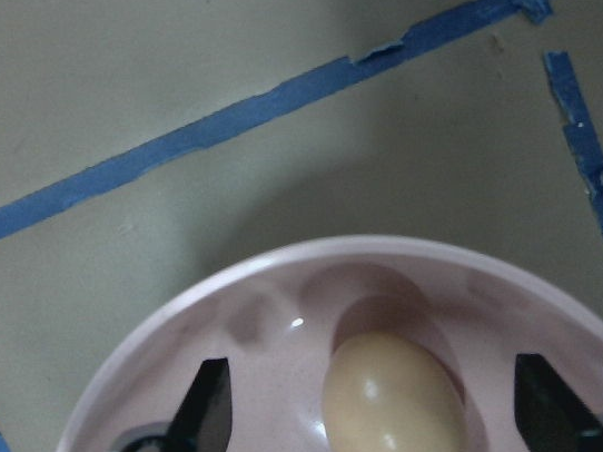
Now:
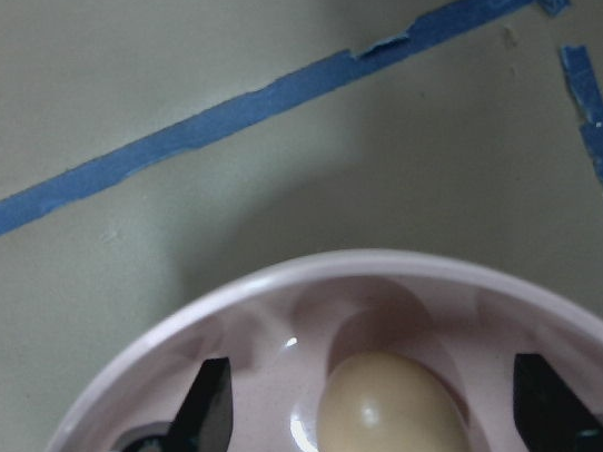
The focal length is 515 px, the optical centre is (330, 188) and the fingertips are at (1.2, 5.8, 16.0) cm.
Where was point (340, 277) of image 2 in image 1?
[345, 256]
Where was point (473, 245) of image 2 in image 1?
[465, 236]
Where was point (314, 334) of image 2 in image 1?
[319, 315]
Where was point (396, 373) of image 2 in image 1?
[396, 352]
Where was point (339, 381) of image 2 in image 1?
[342, 360]
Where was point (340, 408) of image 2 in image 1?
[344, 388]
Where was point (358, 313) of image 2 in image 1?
[360, 296]
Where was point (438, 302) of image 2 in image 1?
[434, 289]
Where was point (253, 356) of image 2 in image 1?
[260, 336]
